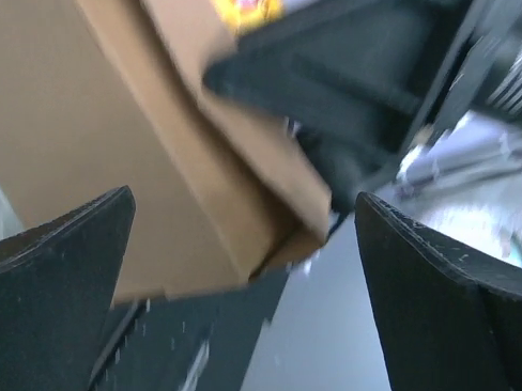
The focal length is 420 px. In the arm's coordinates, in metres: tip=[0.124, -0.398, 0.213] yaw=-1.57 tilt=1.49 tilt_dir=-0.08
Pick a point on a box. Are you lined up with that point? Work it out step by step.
Box: at (40, 44)
Where the gripper would land if lowered straight down: (195, 218)
Error right in the image ≈ -0.071 m
Error up in the image ≈ 0.053 m
Image right, in the arm's axes = (cos(yaw), sin(yaw)) = (cos(-1.57), sin(-1.57)) = (0.001, -1.000)
Image up, in the arm's axes = (-sin(yaw), cos(yaw)) = (1.000, 0.001)
Move = error right × image right + error up × image up = -0.071 × (0.001, -1.000) + 0.053 × (1.000, 0.001) = (0.053, 0.071) m
Goal = tip + move = (0.124, -0.398) + (0.053, 0.071) = (0.177, -0.327) m
Length of the move = √(0.053² + 0.071²) = 0.089 m
Lined up (within 0.02 m)? 0.089 ≥ 0.02, so no
